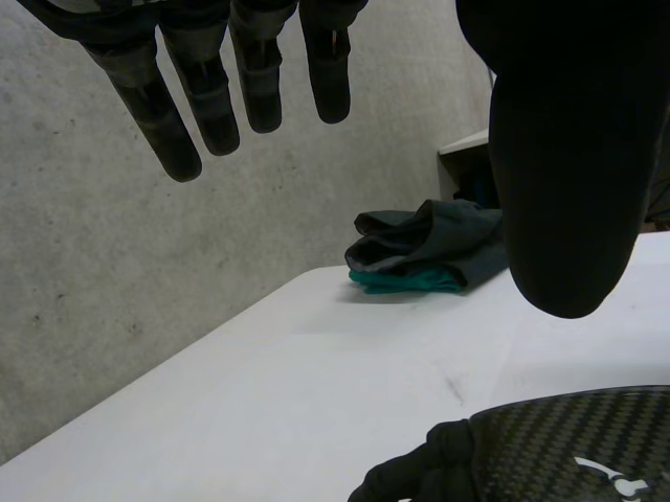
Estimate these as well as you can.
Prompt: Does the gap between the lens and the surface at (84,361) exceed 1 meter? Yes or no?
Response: no

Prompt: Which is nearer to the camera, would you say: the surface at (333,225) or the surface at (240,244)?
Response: surface at (240,244)

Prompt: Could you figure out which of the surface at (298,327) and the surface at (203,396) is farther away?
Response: surface at (298,327)

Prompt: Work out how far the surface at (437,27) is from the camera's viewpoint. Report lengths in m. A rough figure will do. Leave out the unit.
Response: 1.86

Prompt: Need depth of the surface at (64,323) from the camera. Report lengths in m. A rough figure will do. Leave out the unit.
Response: 0.58

